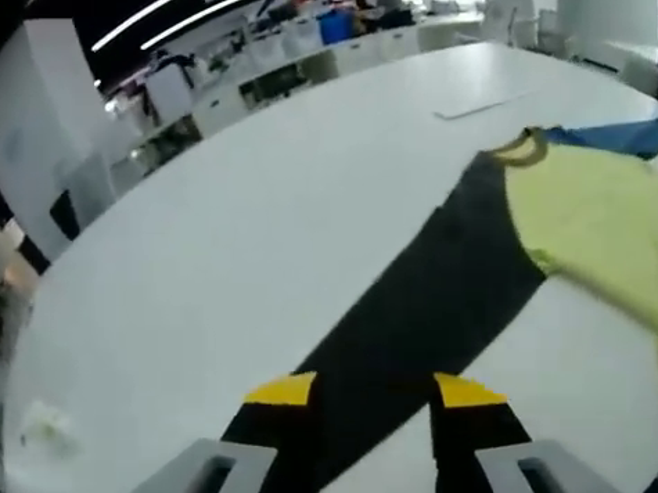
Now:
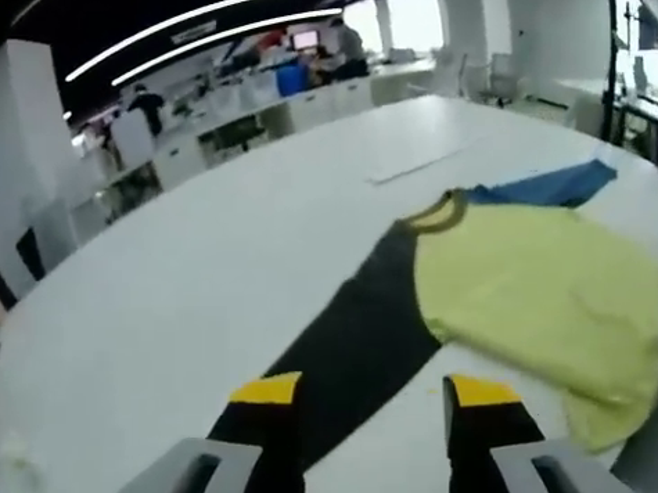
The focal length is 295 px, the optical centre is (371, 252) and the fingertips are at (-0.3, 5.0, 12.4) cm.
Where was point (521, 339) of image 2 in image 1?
[620, 279]
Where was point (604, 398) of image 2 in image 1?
out of view
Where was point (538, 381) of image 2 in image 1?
[634, 322]
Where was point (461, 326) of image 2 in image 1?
[566, 258]
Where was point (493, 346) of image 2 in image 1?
[597, 282]
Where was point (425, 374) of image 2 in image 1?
[531, 309]
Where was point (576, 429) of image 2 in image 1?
out of view
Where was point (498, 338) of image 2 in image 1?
[601, 274]
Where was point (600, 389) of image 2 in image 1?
out of view
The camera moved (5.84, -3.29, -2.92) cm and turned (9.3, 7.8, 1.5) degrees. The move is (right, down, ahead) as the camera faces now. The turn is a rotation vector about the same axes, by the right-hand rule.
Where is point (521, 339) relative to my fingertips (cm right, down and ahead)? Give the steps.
Match in image 1: (620, 279)
Lens distortion: too large to triangulate
Estimated depth ~ 26.6 cm
Right of the camera ~ 15.4 cm
Down from the camera ~ 9.0 cm
From the fingertips = (right, down, depth) - fingertips = (15.4, 9.0, 26.6) - (-0.3, 5.0, 12.4) = (15.7, 4.0, 14.2) cm
Between the fingers? no
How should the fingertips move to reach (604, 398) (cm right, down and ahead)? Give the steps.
Match in image 1: out of view, so can't triangulate
Estimated depth ~ 18.8 cm
Right of the camera ~ 22.2 cm
Down from the camera ~ 13.9 cm
From the fingertips = (right, down, depth) - fingertips = (22.2, 13.9, 18.8) - (-0.3, 5.0, 12.4) = (22.5, 8.9, 6.4) cm
Between the fingers? no
